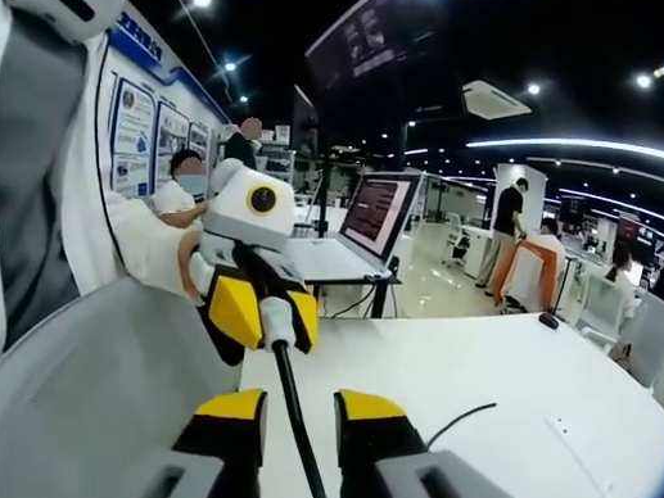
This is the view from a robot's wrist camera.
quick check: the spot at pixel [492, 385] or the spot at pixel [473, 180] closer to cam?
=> The spot at pixel [492, 385] is nearer the lens.
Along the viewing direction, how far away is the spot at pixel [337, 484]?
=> About 0.24 m from the camera.
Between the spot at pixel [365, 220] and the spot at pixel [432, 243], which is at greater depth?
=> I think the spot at pixel [432, 243].
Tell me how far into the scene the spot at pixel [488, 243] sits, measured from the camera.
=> Estimated at 3.29 m.
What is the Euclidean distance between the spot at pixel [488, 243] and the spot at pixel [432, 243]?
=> Around 1.62 m.
